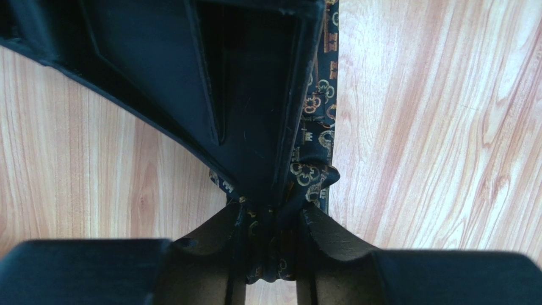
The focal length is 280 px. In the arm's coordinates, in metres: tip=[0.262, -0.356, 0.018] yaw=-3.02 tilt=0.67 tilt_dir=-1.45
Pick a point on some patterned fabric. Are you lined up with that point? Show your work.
Patterned fabric: pixel (313, 175)
Where the gripper would land if lowered vertically: (273, 190)
Offset right in the picture ≈ 0.017 m
Offset up in the picture ≈ 0.017 m
Picture right, in the arm's axes = (cos(yaw), sin(yaw)) = (cos(-3.02), sin(-3.02)) = (-0.993, -0.121)
Picture up, in the arm's axes = (-sin(yaw), cos(yaw)) = (0.121, -0.993)
Move = offset right * picture right + offset up * picture up = 0.017 * (-0.993, -0.121) + 0.017 * (0.121, -0.993) = (-0.015, -0.019) m
Goal = tip + move = (0.262, -0.356) + (-0.015, -0.019) = (0.247, -0.375) m
Length of the move = sqrt((-0.015)^2 + (-0.019)^2) = 0.024 m
Lined up (within 0.02 m)? 0.024 >= 0.02, so no
